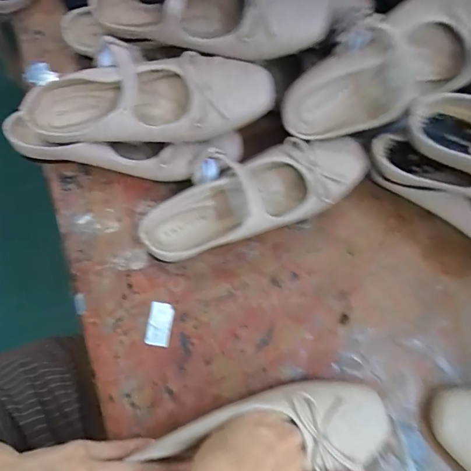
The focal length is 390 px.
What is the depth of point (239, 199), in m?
0.376
